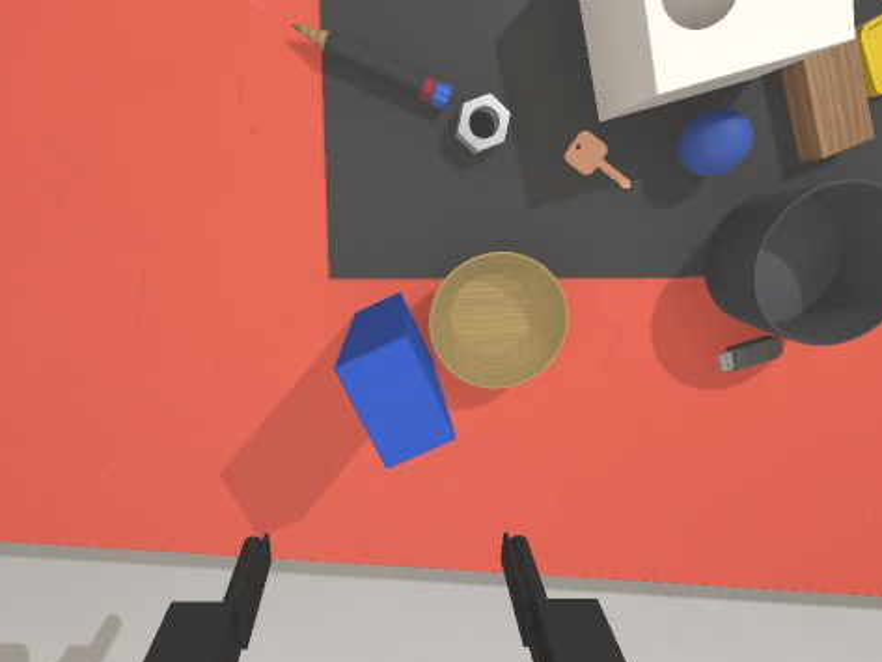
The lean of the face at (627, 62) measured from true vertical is 0 degrees.
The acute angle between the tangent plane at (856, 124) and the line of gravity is 90 degrees.
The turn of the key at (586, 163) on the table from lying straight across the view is 36 degrees.
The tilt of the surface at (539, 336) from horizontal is 51 degrees.
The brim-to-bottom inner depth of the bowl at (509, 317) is 28 millimeters.
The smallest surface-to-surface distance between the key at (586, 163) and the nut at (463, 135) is 48 millimeters.
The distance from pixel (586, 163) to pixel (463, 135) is 94 millimeters.
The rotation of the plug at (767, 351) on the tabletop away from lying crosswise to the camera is 17 degrees.
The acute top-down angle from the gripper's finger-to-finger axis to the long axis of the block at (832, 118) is 67 degrees.
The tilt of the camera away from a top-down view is 14 degrees.
